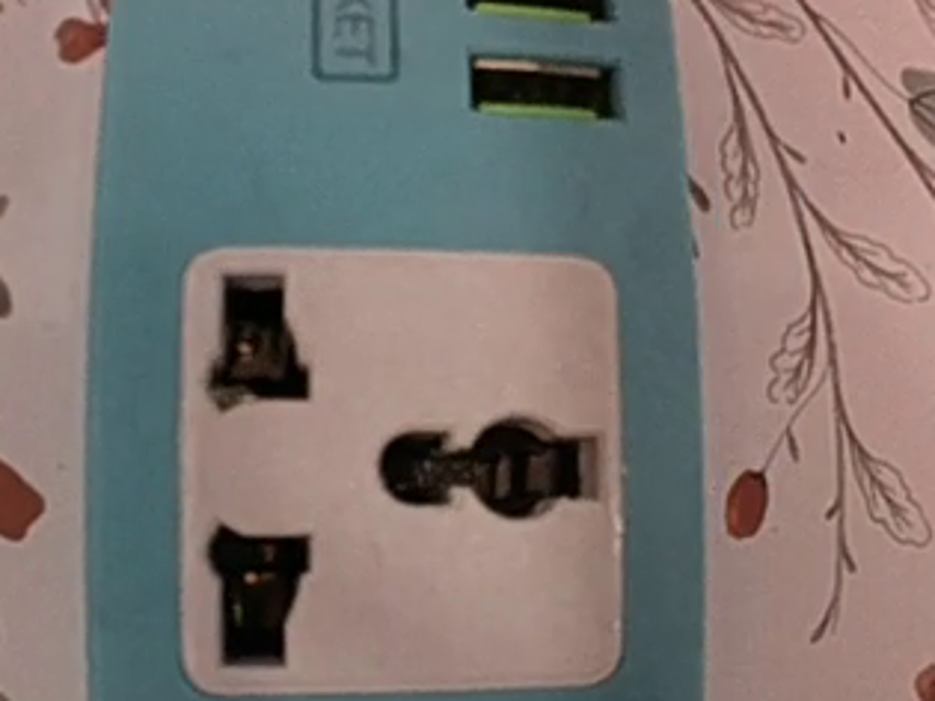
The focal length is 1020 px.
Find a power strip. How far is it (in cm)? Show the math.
Pixel: (402, 521)
Endpoints: (90, 490), (701, 490)
Size in pixels = 701 - 90 = 611 px
Physical size ≈ 4.2 cm
Depth = focal length × physical size / size in pixels = 1020 × 4.2 / 611 = 7.0 cm
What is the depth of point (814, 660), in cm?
11.4
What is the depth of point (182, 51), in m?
0.07
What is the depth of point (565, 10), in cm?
7.1
